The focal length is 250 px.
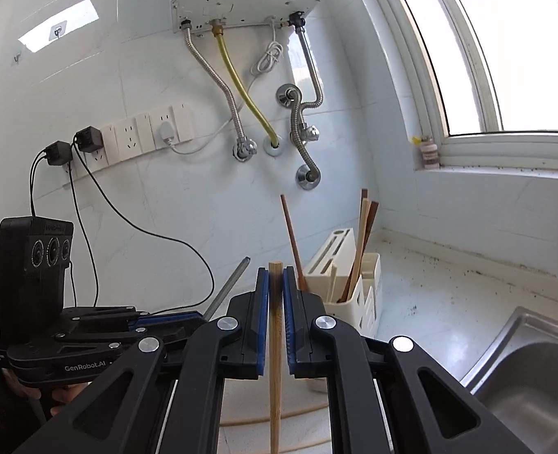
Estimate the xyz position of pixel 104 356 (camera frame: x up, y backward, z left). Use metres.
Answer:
(-0.069, -0.096, 0.090)

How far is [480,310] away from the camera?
1.053 feet

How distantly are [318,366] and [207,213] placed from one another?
521mm

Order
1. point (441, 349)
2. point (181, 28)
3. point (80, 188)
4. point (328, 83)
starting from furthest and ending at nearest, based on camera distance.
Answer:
point (328, 83) > point (80, 188) > point (181, 28) > point (441, 349)

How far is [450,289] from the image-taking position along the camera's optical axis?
1.348 ft

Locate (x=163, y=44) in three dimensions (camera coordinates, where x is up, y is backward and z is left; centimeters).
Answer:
(42.3, -43.0, 27.0)

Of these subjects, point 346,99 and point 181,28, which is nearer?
point 181,28

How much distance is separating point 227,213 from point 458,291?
527 millimetres

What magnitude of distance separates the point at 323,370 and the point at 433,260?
595mm

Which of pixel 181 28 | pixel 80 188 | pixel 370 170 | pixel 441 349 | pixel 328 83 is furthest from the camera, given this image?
pixel 370 170

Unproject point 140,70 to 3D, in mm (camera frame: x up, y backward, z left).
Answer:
(351, -428, 316)

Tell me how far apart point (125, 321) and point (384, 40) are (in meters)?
0.72

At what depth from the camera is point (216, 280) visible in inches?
23.15

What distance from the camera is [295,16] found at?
0.45m

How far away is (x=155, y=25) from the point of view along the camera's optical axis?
408 mm

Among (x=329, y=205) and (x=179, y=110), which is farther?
(x=329, y=205)

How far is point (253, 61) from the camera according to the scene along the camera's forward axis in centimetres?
50.6

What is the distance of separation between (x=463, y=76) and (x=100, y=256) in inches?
37.35

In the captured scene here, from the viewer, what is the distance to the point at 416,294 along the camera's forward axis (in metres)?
0.44

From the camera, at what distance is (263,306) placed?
0.09 m

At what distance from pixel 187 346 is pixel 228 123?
1.756 ft

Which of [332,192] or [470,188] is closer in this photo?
[470,188]

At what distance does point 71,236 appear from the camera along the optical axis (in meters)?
0.17
